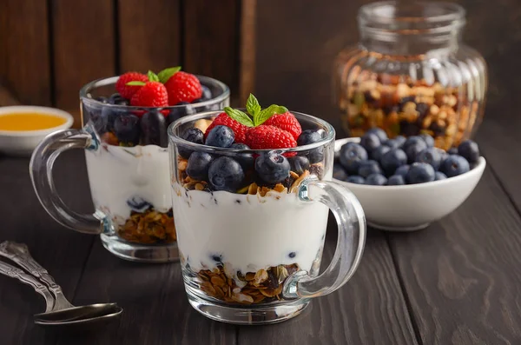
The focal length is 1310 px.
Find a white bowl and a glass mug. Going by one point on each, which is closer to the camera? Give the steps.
White bowl: at (412, 199), depth ~ 87.9 cm
Glass mug: at (260, 225), depth ~ 72.9 cm
Compare the depths: 72.9 < 87.9
Closer: glass mug
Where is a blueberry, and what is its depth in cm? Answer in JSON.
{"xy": [154, 129], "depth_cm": 79.9}
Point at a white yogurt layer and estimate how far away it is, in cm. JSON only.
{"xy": [247, 229], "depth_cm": 73.0}
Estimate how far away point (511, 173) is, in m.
1.045
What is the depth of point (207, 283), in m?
0.754
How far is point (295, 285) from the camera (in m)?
0.747
